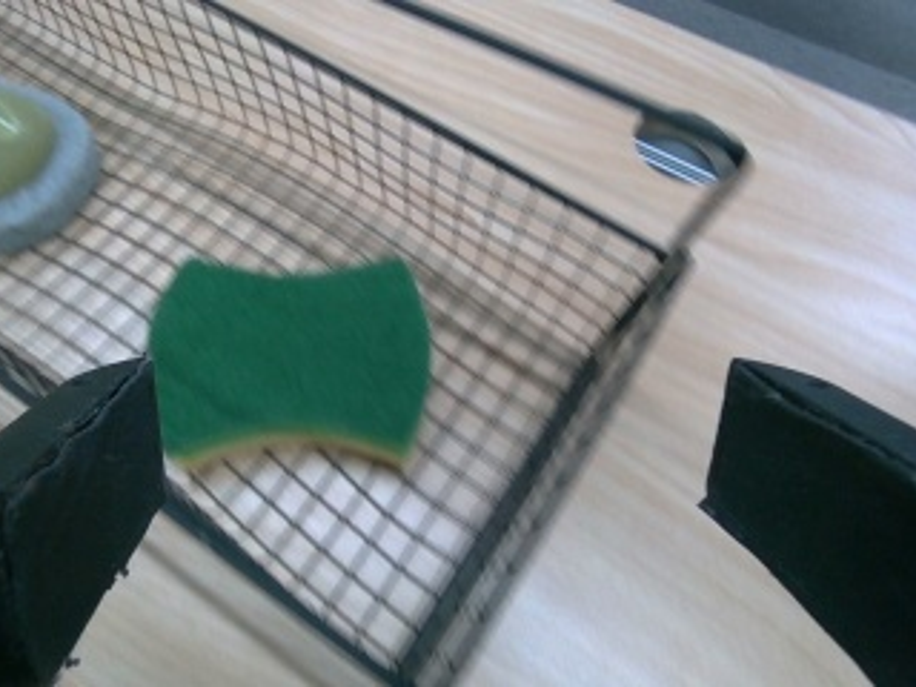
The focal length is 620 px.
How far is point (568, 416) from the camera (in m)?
0.239
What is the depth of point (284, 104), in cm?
30.9
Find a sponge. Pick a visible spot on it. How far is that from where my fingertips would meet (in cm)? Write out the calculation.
Where the fingertips would meet: pixel (431, 379), depth ~ 11.2 cm
Sponge: pixel (290, 356), depth ~ 21.9 cm
Forward = object depth - fingertip depth = 21.9 - 11.2 = 10.7 cm
Right of the fingertips ~ -4.1 cm
Down from the fingertips ~ -0.2 cm
Straight-line distance = sqrt(forward**2 + right**2 + down**2) = sqrt(10.7**2 + (-4.1)**2 + (-0.2)**2) = 11.5 cm
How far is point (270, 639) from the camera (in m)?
0.202
